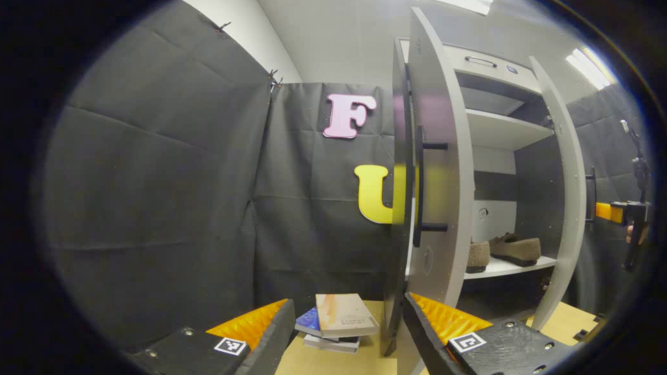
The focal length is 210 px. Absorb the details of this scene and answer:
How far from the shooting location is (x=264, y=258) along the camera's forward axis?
0.98 metres

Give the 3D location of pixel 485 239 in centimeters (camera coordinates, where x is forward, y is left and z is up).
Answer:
(62.0, -59.9, -22.2)

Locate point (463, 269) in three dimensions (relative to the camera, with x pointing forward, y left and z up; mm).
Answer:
(157, -128, -90)

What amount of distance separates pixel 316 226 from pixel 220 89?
911 millimetres

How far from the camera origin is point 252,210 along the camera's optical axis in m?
1.00

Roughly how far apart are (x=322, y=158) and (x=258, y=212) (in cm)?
46.5

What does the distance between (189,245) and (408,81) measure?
3.078ft

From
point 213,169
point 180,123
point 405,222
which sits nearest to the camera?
point 405,222

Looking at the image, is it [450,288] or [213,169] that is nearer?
[450,288]

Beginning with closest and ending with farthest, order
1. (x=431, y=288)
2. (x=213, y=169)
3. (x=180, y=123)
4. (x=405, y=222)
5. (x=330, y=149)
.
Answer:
1. (x=431, y=288)
2. (x=405, y=222)
3. (x=180, y=123)
4. (x=213, y=169)
5. (x=330, y=149)

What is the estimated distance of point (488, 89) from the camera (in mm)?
471

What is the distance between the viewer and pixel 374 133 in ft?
3.50

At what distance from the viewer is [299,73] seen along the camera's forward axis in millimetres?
2712

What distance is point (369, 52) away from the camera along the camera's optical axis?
83.00 inches

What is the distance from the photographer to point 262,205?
40.36 inches

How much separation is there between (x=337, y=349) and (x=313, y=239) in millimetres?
613

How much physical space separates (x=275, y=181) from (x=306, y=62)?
245.2 centimetres

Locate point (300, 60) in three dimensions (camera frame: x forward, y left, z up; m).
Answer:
(2.376, 0.485, 2.071)

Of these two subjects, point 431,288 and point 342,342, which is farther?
point 342,342

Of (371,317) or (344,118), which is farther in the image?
(344,118)

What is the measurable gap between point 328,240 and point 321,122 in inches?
28.65

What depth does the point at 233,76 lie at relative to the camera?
0.83 m

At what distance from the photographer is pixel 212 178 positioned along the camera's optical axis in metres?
0.76
